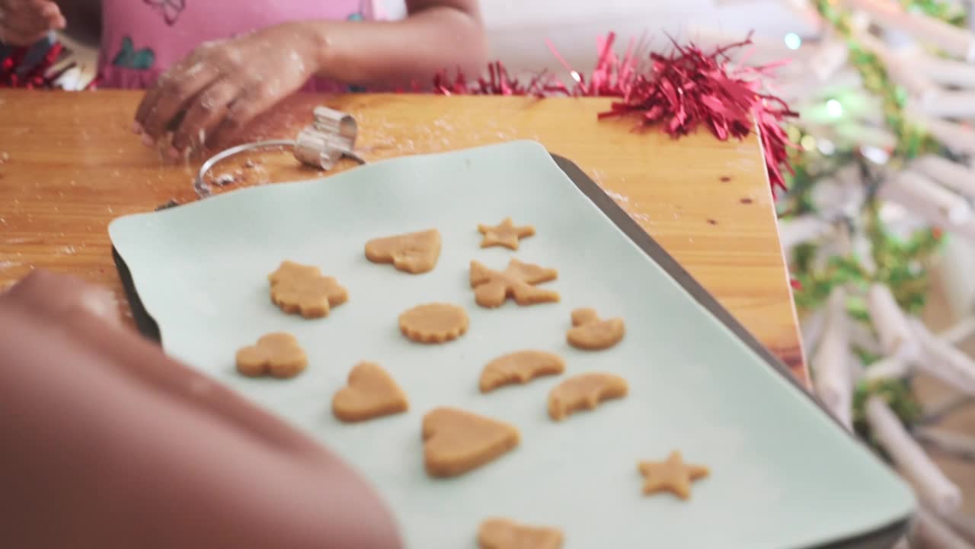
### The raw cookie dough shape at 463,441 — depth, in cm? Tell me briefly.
Close to 83.7 cm.

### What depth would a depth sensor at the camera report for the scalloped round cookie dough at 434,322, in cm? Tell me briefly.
About 94.3 cm.

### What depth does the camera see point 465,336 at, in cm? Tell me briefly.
94.2 cm or so.

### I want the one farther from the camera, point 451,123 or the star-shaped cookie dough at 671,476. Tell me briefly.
Probably point 451,123.

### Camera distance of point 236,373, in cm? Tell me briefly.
Point 236,373 sits about 91.1 cm away.

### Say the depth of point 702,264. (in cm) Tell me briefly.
About 102.4 cm from the camera.

